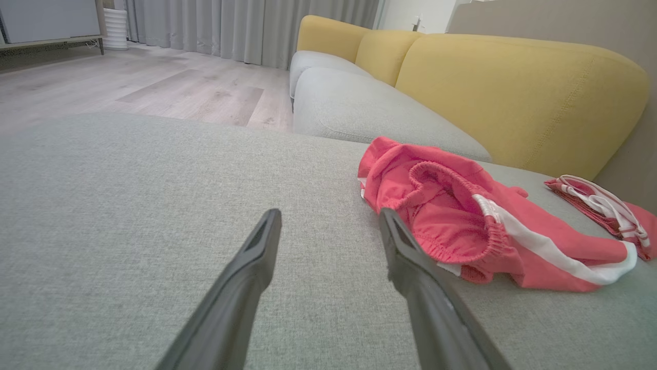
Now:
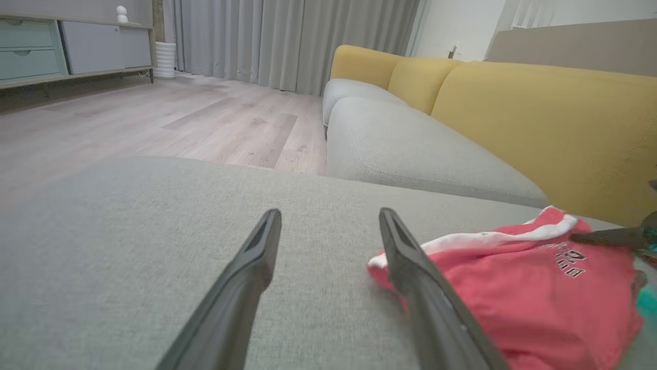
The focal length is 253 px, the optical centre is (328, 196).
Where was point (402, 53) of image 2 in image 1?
[369, 26]
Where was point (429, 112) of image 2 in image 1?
[393, 84]
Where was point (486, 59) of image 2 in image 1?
[447, 32]
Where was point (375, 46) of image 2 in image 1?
[343, 18]
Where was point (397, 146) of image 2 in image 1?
[356, 110]
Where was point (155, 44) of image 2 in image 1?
[103, 11]
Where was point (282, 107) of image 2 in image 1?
[247, 80]
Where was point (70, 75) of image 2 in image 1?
[7, 44]
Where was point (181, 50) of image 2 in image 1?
[133, 18]
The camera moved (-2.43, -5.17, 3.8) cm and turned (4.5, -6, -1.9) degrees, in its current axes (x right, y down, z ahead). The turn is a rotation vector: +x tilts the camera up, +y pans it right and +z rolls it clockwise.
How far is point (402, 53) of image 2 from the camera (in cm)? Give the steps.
Match in image 1: (369, 26)
Lens distortion: small
Corrected for the turn = (369, 26) rotated by (-4.5, 6, 1.9) degrees = (399, 52)
Parallax in x = 399 − 402 = -3 px, too small to triangulate
Depth by eye ≈ 328.4 cm
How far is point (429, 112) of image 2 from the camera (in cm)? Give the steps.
Match in image 1: (393, 84)
Lens distortion: small
Corrected for the turn = (393, 84) rotated by (-4.5, 6, 1.9) degrees = (423, 106)
Parallax in x = 423 − 429 = -6 px, too small to triangulate
Depth by eye ≈ 162.8 cm
